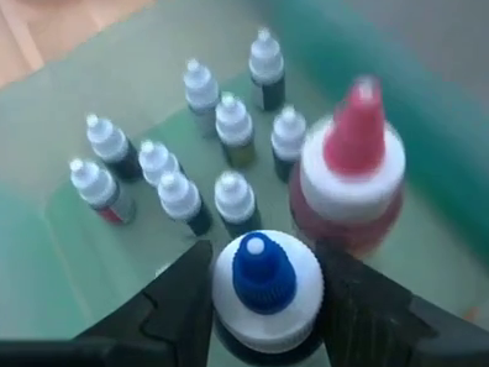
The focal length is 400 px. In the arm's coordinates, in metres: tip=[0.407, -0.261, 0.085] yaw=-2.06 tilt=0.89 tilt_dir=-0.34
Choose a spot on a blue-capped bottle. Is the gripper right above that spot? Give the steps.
Blue-capped bottle: at (261, 291)
Spot straight below the gripper: (261, 273)
Error right in the picture ≈ 0.001 m
Error up in the picture ≈ -0.013 m
Picture right, in the arm's axes = (cos(yaw), sin(yaw)) = (cos(-2.06), sin(-2.06)) = (-0.470, -0.883)
Picture up, in the arm's axes = (-sin(yaw), cos(yaw)) = (0.883, -0.470)
Move = error right * picture right + error up * picture up = 0.001 * (-0.470, -0.883) + (-0.013) * (0.883, -0.470) = (-0.012, 0.005) m
New position = tip + move = (0.407, -0.261) + (-0.012, 0.005) = (0.395, -0.256) m
Length of the move = sqrt((-0.012)^2 + 0.005^2) = 0.013 m
Lined up (within 0.02 m)? 0.013 < 0.02, so yes
